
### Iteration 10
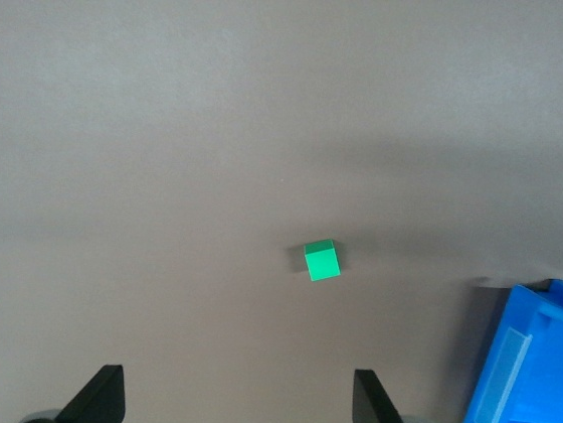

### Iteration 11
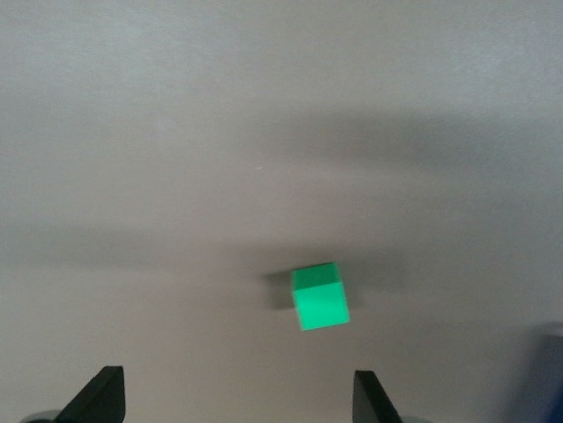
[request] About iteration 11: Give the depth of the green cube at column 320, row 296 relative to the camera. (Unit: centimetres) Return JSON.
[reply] {"answer_cm": 27.0}
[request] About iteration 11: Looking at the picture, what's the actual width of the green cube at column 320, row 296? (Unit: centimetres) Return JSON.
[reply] {"answer_cm": 3.5}
